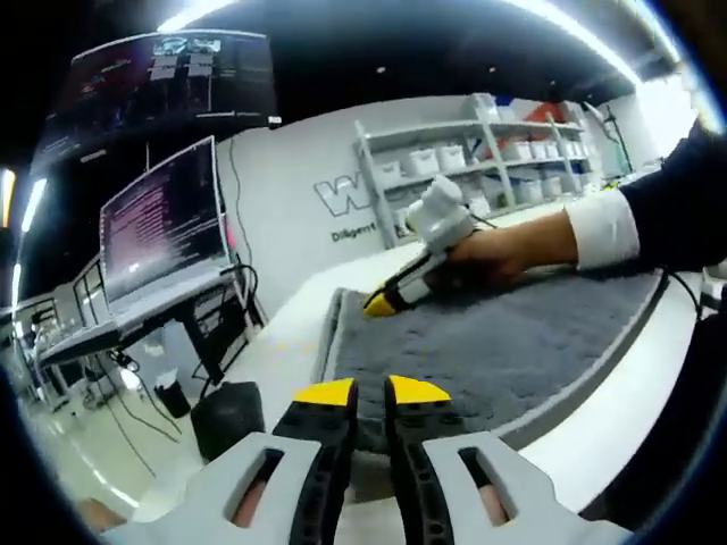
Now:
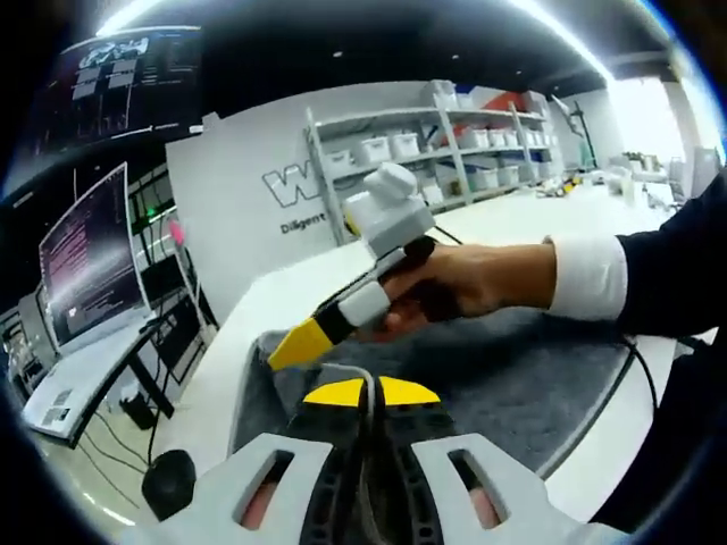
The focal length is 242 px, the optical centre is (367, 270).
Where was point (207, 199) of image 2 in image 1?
[259, 205]
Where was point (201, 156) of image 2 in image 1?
[257, 164]
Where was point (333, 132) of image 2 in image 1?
[383, 144]
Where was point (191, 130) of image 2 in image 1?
[270, 120]
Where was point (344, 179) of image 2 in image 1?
[395, 190]
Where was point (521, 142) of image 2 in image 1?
[562, 153]
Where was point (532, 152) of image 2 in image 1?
[572, 163]
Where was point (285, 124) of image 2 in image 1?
[336, 137]
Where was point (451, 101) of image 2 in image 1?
[492, 114]
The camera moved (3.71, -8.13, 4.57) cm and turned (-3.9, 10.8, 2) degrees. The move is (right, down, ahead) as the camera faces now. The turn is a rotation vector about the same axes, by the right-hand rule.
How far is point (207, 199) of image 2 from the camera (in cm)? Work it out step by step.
Match in image 1: (259, 205)
Lens distortion: too large to triangulate
Estimated depth ≈ 225.2 cm
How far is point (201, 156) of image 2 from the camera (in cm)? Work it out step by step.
Match in image 1: (257, 164)
Lens distortion: too large to triangulate
Estimated depth ≈ 211.7 cm
